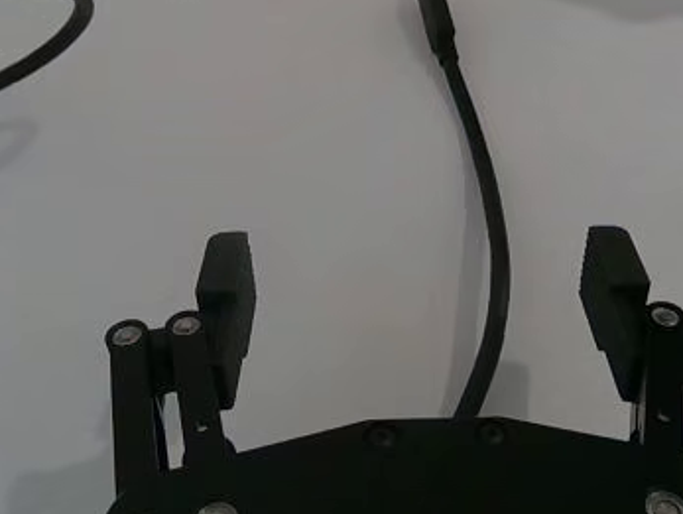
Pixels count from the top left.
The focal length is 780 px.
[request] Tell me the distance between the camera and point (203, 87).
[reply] Looking through the camera, point (203, 87) is about 25.2 centimeters away.
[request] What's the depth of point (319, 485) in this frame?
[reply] Seen from the camera, point (319, 485) lies at a depth of 10.7 centimeters.
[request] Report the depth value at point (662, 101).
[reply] The scene depth at point (662, 101) is 23.5 centimeters.
